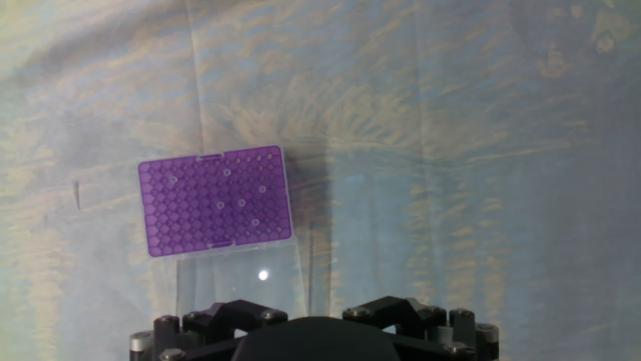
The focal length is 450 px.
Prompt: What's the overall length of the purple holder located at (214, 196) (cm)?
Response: 11.8 cm

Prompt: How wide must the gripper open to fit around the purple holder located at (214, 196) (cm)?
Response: 7.6 cm

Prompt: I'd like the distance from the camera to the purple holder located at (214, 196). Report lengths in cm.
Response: 37.7 cm

